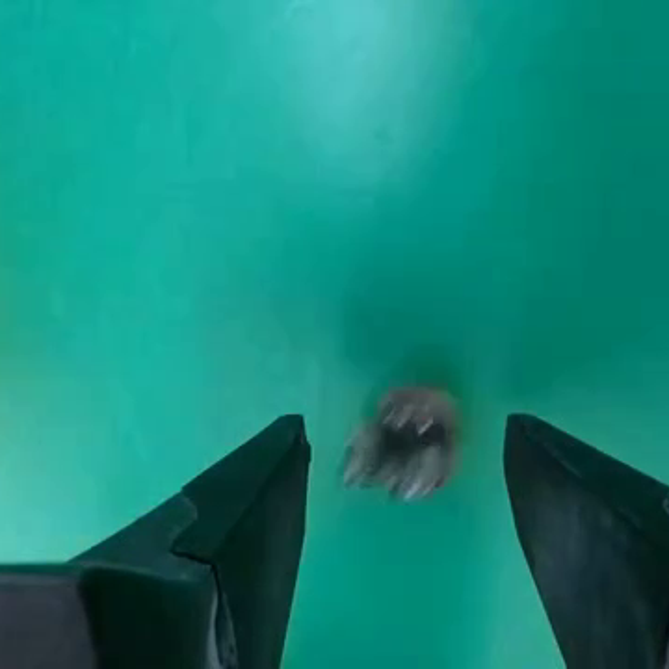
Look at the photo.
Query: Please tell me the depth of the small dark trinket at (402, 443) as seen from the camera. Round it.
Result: approximately 11 cm
